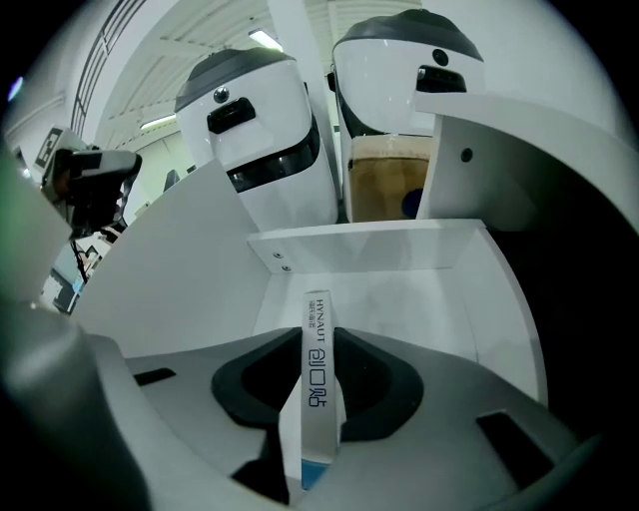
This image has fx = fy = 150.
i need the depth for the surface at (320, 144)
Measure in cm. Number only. 52.0
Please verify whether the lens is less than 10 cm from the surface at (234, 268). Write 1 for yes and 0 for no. 0
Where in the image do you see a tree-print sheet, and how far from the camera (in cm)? Tree-print sheet not visible.
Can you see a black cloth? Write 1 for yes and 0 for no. 0
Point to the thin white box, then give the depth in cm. (318, 384), 8.0 cm
